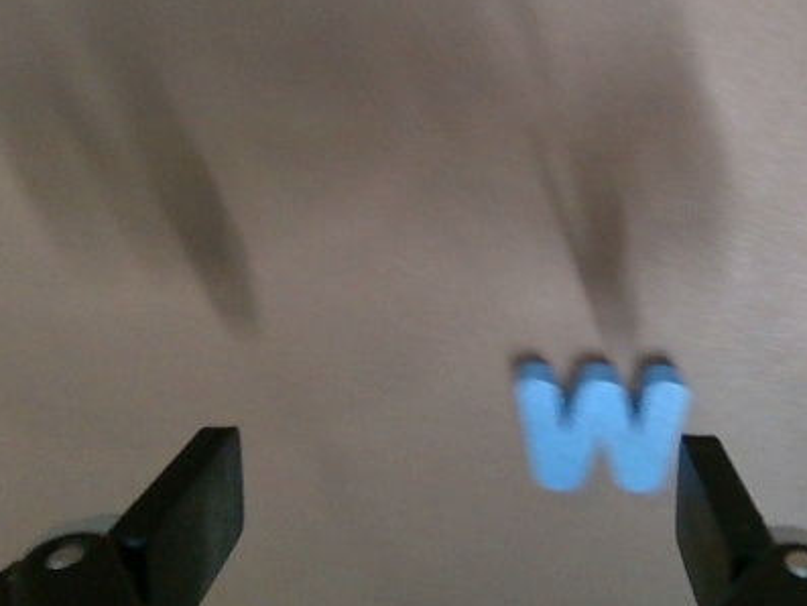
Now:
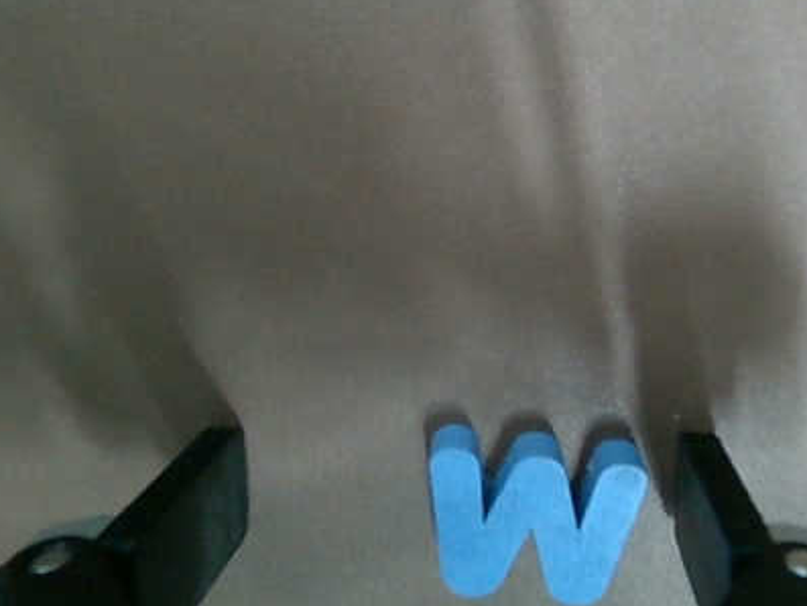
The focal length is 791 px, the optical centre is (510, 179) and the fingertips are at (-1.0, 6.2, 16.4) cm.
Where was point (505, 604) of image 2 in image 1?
[583, 496]
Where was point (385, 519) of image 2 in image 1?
[483, 434]
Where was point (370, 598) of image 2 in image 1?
[482, 497]
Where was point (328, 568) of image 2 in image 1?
[445, 473]
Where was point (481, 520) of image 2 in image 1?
[559, 432]
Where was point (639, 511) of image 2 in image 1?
[682, 417]
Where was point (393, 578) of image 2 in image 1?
[495, 480]
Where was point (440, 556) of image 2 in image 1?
[529, 462]
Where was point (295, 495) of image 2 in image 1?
[413, 420]
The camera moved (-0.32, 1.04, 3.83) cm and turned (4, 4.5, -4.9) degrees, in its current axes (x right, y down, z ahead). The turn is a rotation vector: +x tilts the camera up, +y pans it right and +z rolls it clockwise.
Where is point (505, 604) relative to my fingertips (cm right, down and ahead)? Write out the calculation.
In image 1: (583, 496)
Lens distortion: small
Corrected for the turn = (583, 496) rotated by (-4, -4.5, 4.9) degrees = (492, 564)
Disparity in y = 564 − 604 = -40 px
Pixels from centre = 564 − 179 = 385 px
Depth = (focal length × move down − pixels from centre × move ahead) / disparity = (791 × 1.04 − 385 × 3.83) / (-40) = (822.64 − 1474.55) / (-40) = -651.91 / (-40) = 16.3 cm
Right of the camera = (x − centre x) × depth / focal length = (505 − 510) × 16.3 / 791 = -0.1 cm
Down from the camera = (y − centre y) × depth / focal length = (604 − 179) × 16.3 / 791 = 8.8 cm
From the fingertips = (right, down, depth) − fingertips = (-0.1, 8.8, 16.3) − (-1.0, 6.2, 16.4) = (0.9, 2.6, -0.1) cm
Between the fingers? no
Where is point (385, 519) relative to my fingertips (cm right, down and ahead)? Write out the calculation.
In image 1: (483, 434)
Lens distortion: small, but the shift is too small to rely on once the turn is undone
Depth ≈ 14.8 cm
Right of the camera = (x − centre x) × depth / focal length = (385 − 510) × 14.8 / 791 = -2.3 cm
Down from the camera = (y − centre y) × depth / focal length = (519 − 179) × 14.8 / 791 = 6.4 cm
From the fingertips = (right, down, depth) − fingertips = (-2.3, 6.4, 14.8) − (-1.0, 6.2, 16.4) = (-1.3, 0.2, -1.6) cm
Between the fingers? yes
